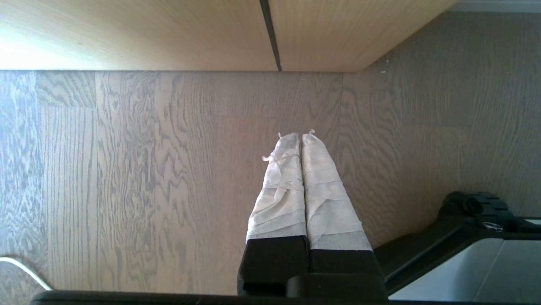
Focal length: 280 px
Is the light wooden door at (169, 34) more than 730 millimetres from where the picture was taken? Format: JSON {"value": false}
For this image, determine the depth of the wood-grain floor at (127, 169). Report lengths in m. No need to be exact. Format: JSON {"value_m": 0.60}
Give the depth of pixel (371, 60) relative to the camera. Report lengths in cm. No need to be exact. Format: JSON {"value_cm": 43}
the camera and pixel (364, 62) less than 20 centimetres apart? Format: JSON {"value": false}
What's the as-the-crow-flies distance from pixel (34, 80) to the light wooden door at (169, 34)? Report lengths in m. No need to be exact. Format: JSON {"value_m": 0.49}
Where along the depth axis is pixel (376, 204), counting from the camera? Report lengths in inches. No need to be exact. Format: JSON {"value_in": 23}
